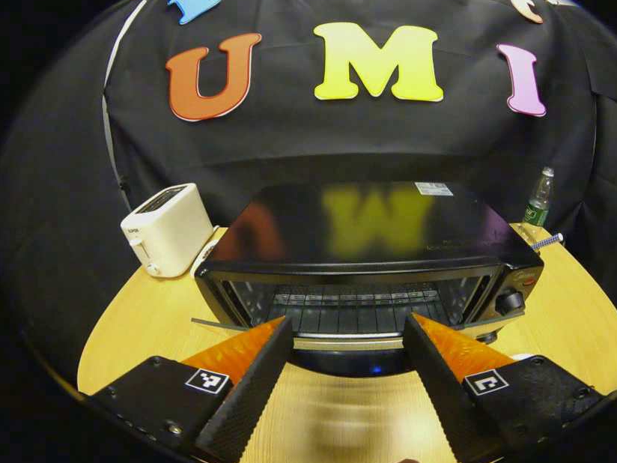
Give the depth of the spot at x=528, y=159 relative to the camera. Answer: 0.449 meters.
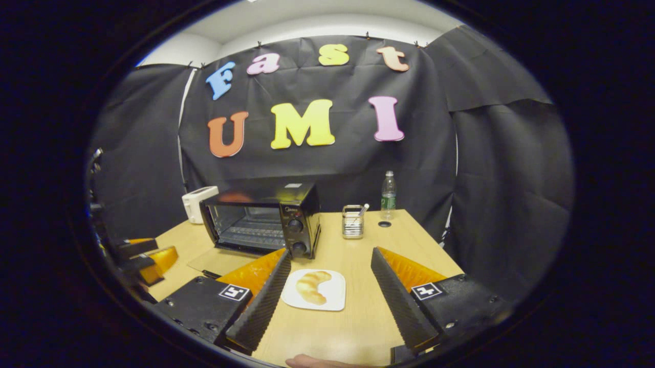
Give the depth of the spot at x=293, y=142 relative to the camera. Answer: 0.794 meters.
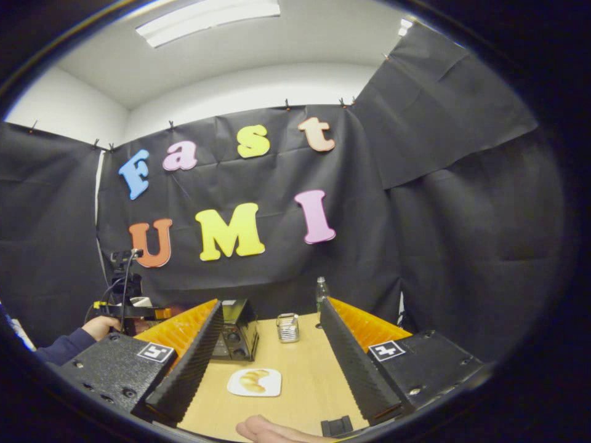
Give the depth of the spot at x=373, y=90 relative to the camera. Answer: 0.852 meters.
